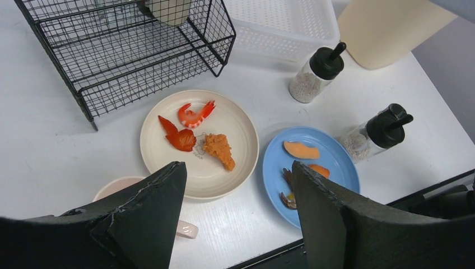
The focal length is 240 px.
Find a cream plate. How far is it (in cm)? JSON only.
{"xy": [235, 135], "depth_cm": 45.3}
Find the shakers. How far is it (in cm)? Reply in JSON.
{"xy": [313, 75], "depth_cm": 47.0}
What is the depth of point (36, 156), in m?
0.35
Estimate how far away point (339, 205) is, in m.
0.08
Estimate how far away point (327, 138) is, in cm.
49.0
